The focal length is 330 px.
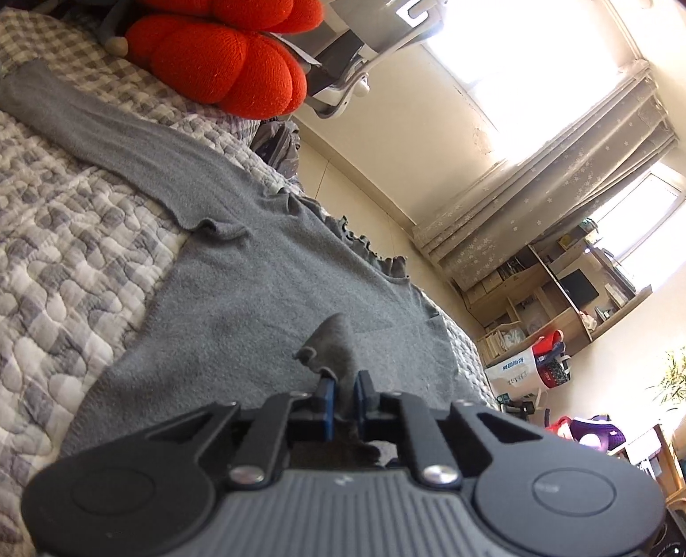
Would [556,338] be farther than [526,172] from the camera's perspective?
No

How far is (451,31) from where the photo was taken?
65.74 inches

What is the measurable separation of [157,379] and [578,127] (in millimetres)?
2547

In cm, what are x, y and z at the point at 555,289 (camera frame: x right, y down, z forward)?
(162.3, 6.1, 215.0)

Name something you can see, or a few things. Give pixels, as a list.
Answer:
- checked quilt (51,263)
- frilled neckline (367,254)

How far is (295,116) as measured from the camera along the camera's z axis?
6.710 feet

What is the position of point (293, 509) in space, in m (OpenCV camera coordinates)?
(-0.009, 0.040, 0.047)

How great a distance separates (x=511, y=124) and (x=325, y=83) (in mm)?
1739

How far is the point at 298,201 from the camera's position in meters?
0.379

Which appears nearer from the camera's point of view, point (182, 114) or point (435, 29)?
point (182, 114)

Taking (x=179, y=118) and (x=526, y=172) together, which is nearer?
(x=179, y=118)

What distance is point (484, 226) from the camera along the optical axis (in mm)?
2224

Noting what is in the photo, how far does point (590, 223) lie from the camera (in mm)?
2150

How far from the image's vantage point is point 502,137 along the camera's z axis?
6.765 ft

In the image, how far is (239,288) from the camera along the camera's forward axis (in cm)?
23.6

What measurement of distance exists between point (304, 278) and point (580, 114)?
240.7 centimetres

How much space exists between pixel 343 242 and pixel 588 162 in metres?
2.476

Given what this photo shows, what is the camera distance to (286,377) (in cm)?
21.2
